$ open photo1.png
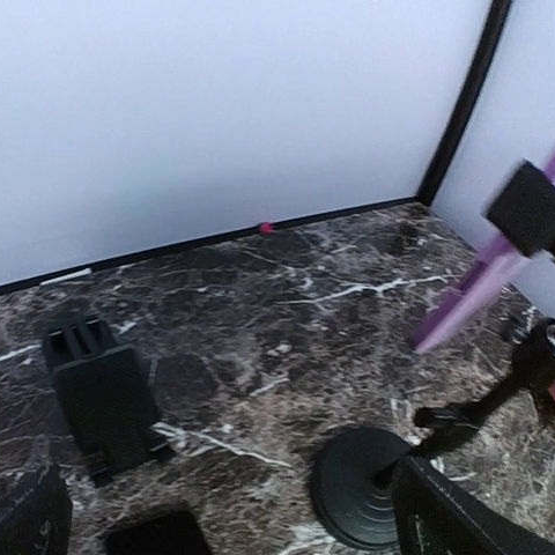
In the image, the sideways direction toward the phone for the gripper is left.
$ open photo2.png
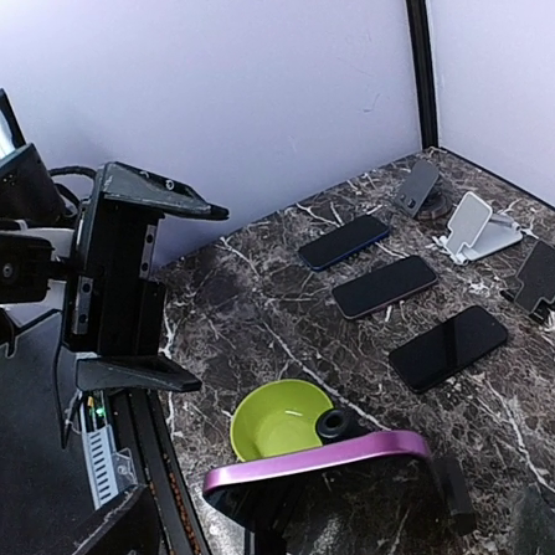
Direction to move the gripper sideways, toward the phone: right.
